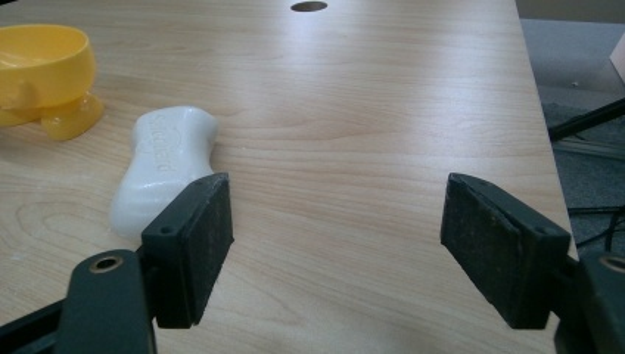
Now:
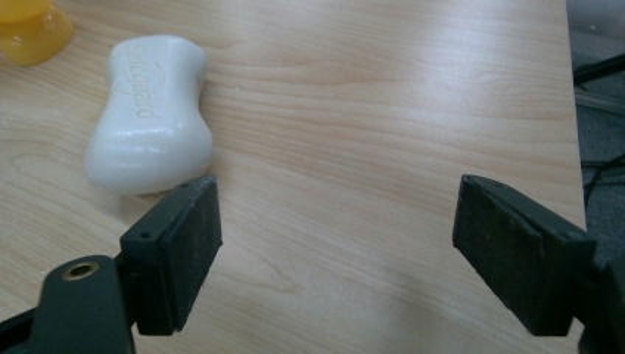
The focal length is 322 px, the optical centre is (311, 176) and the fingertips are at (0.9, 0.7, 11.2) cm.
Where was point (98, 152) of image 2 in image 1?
[121, 203]
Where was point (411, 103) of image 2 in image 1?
[400, 150]
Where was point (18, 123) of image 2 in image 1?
[51, 187]
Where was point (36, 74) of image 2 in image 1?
[69, 147]
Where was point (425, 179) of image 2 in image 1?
[417, 214]
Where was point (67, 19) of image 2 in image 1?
[99, 102]
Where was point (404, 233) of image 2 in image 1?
[401, 264]
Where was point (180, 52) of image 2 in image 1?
[194, 118]
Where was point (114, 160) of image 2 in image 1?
[135, 209]
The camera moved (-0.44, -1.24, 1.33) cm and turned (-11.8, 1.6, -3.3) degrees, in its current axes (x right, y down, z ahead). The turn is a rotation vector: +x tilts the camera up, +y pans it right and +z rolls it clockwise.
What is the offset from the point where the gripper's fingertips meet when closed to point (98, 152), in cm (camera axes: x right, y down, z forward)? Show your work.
Match in image 1: (121, 203)
Lens distortion: small
With the camera's turn undone = (121, 203) rotated by (11.8, -1.6, 3.3) degrees = (108, 125)
Disparity in y = 125 - 152 = -27 px
Pixels from centre = 125 - 176 = -51 px
Depth = (focal length × move down - pixels from centre × move ahead) / disparity = (322 × (-1.24) - (-51) × 1.33) / (-27) = (-399.28 - (-67.83)) / (-27) = -331.45 / (-27) = 12.3 cm
Right of the camera ≈ -8.3 cm
Down from the camera ≈ -0.9 cm
Offset = (right, down, depth) - fingertips = (-8.3, -0.9, 12.3) - (0.9, 0.7, 11.2) = (-9.2, -1.6, 1.1) cm
Between the fingers? no
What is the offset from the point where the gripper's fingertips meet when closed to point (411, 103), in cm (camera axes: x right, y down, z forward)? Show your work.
Match in image 1: (400, 150)
Lens distortion: small
With the camera's turn undone = (400, 150) rotated by (11.8, -1.6, 3.3) degrees = (397, 87)
Disparity in y = 87 - 103 = -16 px
Pixels from centre = 87 - 176 = -89 px
Depth = (focal length × move down - pixels from centre × move ahead) / disparity = (322 × (-1.24) - (-89) × 1.33) / (-16) = (-399.28 - (-118.37)) / (-16) = -280.91 / (-16) = 17.6 cm
Right of the camera = (x - centre x) × depth / focal length = (411 - 311) × 17.6 / 322 = 5.5 cm
Down from the camera = (y - centre y) × depth / focal length = (103 - 176) × 17.6 / 322 = -4.0 cm
Offset = (right, down, depth) - fingertips = (5.5, -4.0, 17.6) - (0.9, 0.7, 11.2) = (4.6, -4.7, 6.4) cm
Between the fingers? no
